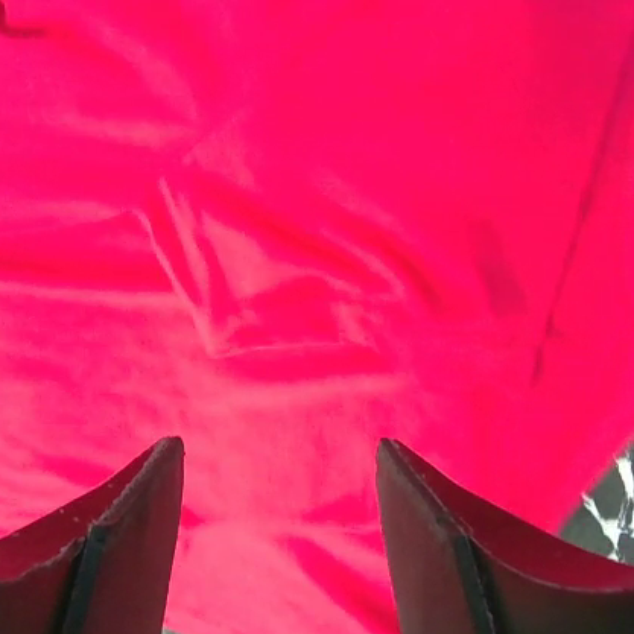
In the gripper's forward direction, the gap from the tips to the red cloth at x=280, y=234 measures 130 millimetres.
